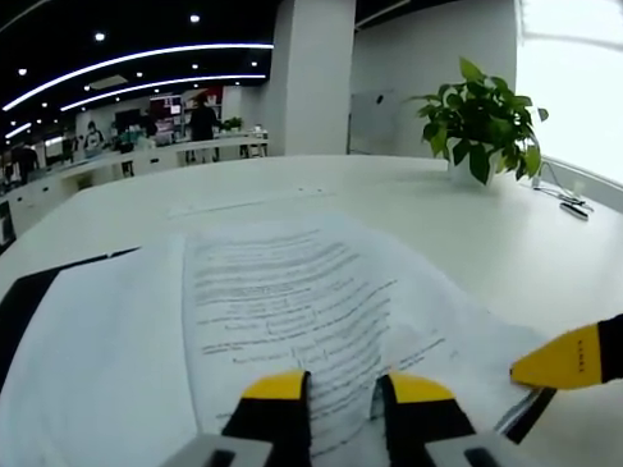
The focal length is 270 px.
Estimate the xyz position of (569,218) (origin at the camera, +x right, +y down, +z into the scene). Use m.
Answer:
(0.650, -0.055, 0.448)

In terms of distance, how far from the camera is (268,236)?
0.269 meters

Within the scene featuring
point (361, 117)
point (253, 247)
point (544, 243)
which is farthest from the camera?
point (361, 117)

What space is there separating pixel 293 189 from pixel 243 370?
41.0cm

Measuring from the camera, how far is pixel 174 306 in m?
0.165

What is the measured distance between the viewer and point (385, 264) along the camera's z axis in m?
0.207

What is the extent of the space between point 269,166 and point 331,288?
64.5 centimetres

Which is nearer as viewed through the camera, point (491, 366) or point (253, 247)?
point (491, 366)

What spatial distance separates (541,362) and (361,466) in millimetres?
89

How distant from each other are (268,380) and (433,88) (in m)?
3.083

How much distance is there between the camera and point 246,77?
19.102ft

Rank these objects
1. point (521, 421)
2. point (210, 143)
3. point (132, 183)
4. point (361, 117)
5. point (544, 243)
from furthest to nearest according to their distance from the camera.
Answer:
point (361, 117) > point (210, 143) > point (132, 183) > point (544, 243) > point (521, 421)

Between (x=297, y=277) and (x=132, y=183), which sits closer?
(x=297, y=277)

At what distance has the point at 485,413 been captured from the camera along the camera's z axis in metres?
0.079

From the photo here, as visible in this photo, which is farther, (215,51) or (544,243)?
(215,51)

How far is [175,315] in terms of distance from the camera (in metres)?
0.157

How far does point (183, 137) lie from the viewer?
4.089 m

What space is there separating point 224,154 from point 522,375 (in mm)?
4964

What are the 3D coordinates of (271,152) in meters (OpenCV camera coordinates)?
(-0.464, -0.913, 2.951)

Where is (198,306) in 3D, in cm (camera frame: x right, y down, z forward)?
(-7.7, 4.7, 16.5)

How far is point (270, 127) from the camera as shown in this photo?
291.3cm

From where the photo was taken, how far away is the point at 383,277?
19.2 centimetres

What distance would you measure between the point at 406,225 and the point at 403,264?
5.48 inches
